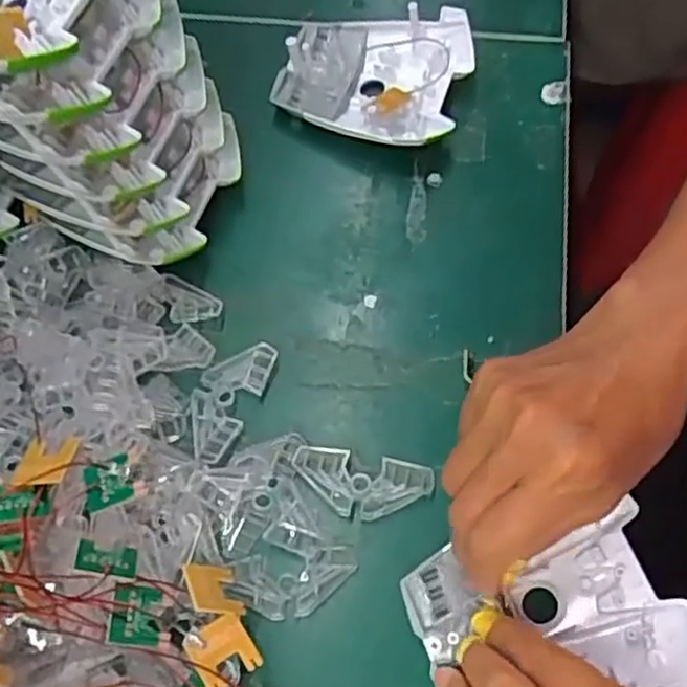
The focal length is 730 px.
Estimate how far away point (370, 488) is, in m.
0.351
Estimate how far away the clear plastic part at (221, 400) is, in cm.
37.2
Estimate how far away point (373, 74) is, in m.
0.430
